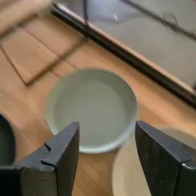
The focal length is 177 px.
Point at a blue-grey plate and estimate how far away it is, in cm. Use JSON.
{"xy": [92, 108], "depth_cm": 37.4}
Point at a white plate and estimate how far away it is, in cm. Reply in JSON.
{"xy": [130, 173], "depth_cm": 31.6}
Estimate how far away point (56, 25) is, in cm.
48.9
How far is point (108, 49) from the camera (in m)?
0.447
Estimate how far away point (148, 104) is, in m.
0.380
